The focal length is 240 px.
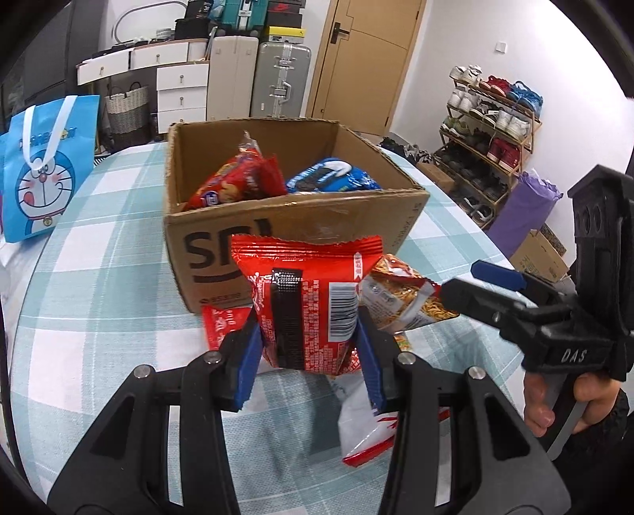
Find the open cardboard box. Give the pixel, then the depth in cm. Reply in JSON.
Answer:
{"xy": [380, 222], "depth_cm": 18.5}

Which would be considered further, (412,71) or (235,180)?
(412,71)

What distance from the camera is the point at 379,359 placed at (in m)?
0.077

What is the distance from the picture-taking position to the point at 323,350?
10.7 cm

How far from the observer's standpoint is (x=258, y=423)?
0.130 metres

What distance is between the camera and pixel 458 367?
0.591 feet

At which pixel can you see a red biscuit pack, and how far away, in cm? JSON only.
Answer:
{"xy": [234, 186], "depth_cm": 13.0}

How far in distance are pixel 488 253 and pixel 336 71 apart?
7.684 feet

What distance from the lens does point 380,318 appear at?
0.479 ft

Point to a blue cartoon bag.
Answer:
[40, 170]

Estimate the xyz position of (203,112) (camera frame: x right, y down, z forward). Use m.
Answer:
(-0.745, -0.948, 1.396)

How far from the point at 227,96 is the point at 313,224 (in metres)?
1.679

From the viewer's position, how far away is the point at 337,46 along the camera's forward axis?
67.27 inches

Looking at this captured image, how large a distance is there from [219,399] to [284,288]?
0.051 metres

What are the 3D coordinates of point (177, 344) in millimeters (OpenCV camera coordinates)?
(-103, 74, 159)

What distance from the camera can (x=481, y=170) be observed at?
4.603 feet

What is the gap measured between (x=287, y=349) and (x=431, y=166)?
1825mm

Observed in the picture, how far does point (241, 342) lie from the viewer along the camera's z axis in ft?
0.280

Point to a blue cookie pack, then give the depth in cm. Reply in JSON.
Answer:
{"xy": [333, 180], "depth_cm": 17.5}

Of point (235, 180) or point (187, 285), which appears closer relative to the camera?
point (235, 180)

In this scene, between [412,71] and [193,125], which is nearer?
[193,125]

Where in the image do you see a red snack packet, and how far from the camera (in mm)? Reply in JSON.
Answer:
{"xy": [309, 297], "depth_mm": 98}
